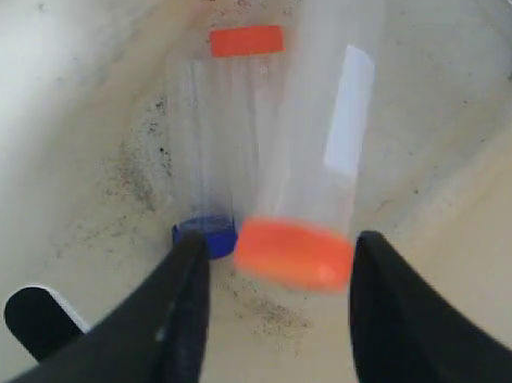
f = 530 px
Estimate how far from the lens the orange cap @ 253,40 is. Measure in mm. 264
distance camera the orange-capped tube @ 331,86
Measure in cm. 25.0
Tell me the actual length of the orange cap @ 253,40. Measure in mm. 36
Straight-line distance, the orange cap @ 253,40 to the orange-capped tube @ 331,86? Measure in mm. 46
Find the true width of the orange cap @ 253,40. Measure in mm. 13
